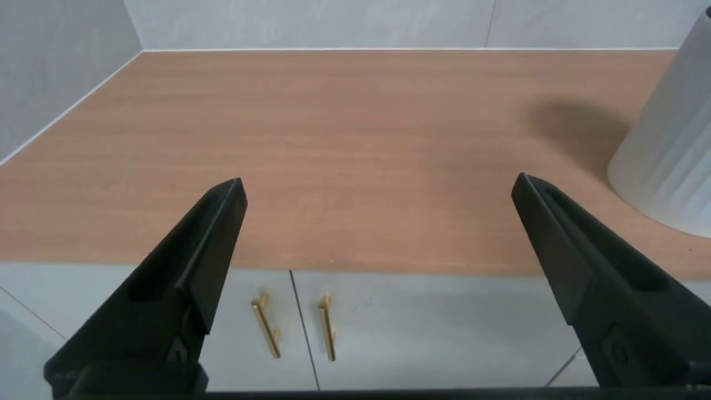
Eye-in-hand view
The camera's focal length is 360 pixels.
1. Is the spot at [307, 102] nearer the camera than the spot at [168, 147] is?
no
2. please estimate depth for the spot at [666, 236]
0.404 m
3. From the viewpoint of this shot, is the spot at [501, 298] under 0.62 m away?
yes
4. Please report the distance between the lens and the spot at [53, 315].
0.504 m
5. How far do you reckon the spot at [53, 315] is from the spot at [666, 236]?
0.789 m
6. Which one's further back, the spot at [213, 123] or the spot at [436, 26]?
the spot at [436, 26]
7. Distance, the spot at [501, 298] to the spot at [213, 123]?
0.497 m
